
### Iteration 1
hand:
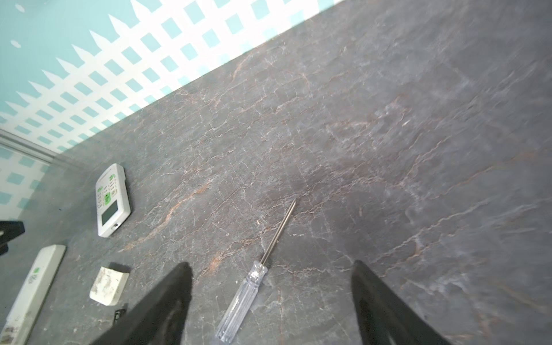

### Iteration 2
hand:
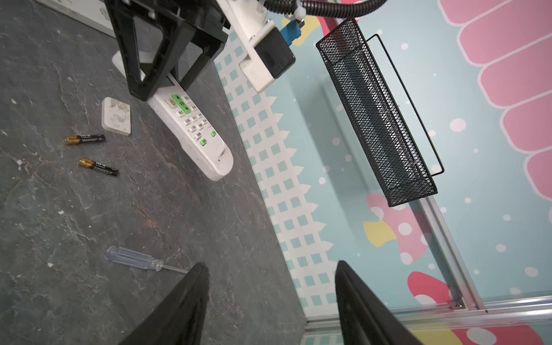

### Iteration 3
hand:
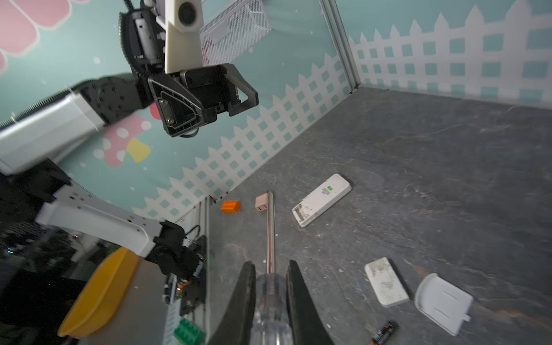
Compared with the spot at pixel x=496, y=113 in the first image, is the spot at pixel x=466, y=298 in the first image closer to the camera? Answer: Yep.
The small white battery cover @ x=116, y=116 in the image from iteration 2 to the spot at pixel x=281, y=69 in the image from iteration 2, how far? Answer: 0.294 m.

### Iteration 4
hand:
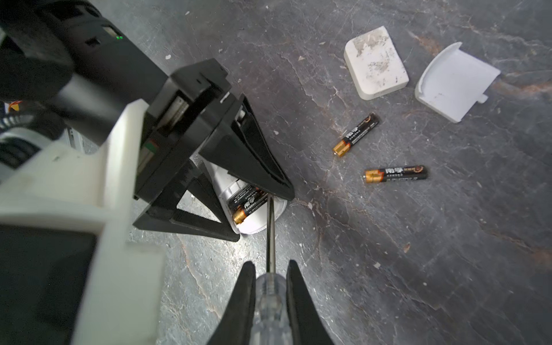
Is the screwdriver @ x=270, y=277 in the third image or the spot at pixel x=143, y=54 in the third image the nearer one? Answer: The screwdriver @ x=270, y=277 in the third image.

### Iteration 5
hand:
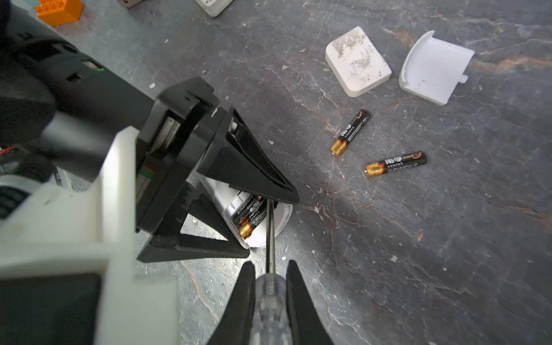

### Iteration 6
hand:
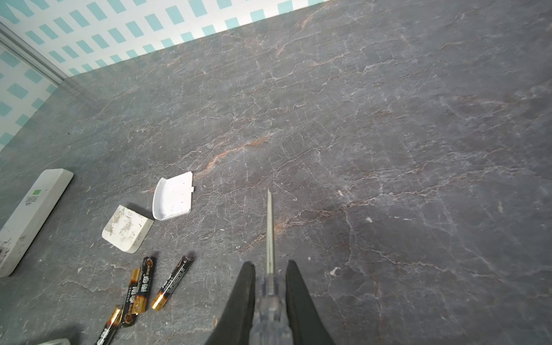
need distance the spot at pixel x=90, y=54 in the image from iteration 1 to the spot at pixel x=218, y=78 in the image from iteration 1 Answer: 0.304 m.
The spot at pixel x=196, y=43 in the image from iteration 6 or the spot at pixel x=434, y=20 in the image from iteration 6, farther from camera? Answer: The spot at pixel x=196, y=43 in the image from iteration 6.
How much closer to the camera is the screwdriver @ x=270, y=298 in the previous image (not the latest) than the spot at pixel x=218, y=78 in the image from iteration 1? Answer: 0.329 m.
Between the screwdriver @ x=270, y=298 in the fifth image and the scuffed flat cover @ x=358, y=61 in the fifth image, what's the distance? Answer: 0.182 m.
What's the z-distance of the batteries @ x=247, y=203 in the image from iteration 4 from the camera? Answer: 0.162 m.
